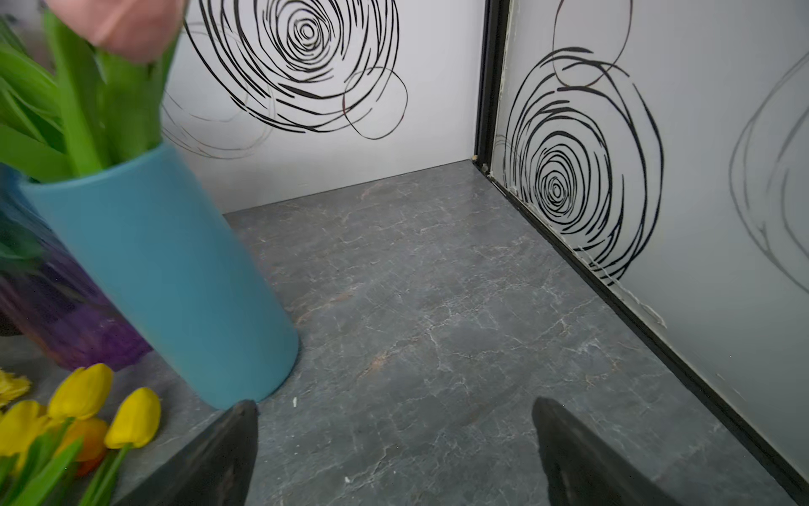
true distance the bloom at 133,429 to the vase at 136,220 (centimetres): 19.9
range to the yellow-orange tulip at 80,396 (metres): 0.254
